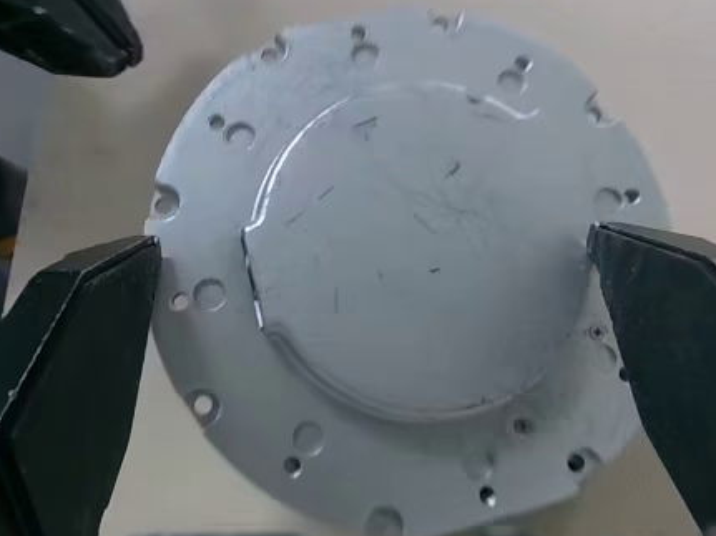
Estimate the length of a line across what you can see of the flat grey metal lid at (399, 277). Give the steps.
True size ≈ 8.0 cm
Endpoints: (365, 533), (435, 14)
Size in the image = √((435 - 365)² + (533 - 14)²) = 524 px
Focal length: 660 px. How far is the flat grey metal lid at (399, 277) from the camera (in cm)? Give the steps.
Distance from the camera = focal length · true size / size in the image = 660 · 8.0 / 524 = 10.1 cm
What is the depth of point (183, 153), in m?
0.104
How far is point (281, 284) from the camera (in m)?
0.097
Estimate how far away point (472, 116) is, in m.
0.102
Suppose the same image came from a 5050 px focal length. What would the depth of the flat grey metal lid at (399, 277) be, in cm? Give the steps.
Distance from the camera = focal length · true size / size in the image = 5050 · 8.0 / 524 = 77.1 cm
